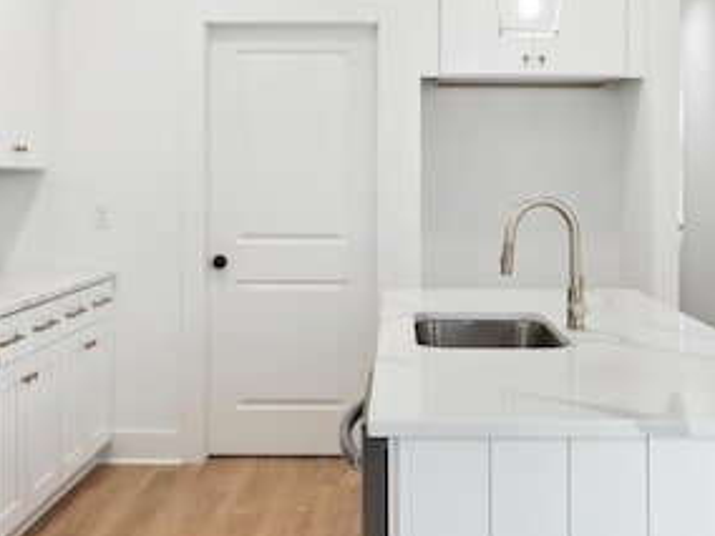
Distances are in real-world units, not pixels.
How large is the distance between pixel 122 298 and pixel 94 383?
1.46 ft

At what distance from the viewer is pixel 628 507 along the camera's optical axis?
1.83 metres

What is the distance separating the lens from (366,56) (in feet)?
14.9

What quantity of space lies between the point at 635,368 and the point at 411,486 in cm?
67

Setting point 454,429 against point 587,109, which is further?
point 587,109

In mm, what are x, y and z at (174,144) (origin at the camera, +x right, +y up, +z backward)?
(-824, 562, -4503)

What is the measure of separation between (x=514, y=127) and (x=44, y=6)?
90.2 inches

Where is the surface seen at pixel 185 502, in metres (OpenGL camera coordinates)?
(-0.68, -0.92, -4.10)

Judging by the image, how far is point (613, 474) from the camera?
182cm

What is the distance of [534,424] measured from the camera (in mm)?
1759

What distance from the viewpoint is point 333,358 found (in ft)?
15.3

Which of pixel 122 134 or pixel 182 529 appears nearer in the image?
pixel 182 529

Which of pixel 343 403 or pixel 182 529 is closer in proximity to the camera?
pixel 182 529

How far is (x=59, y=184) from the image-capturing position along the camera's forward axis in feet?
14.8

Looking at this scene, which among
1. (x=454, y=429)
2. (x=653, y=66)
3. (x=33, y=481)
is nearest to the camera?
(x=454, y=429)

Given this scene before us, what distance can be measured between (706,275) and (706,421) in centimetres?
570

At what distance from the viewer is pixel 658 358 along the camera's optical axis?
2332 mm

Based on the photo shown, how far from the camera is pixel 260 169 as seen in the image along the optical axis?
4609 millimetres

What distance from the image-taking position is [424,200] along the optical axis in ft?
16.4

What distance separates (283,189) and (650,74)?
1.77 m

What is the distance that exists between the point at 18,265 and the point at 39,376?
1048 mm

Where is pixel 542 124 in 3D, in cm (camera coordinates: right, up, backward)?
(93, 72, -491)

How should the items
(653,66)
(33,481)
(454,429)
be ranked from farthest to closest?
(653,66) → (33,481) → (454,429)
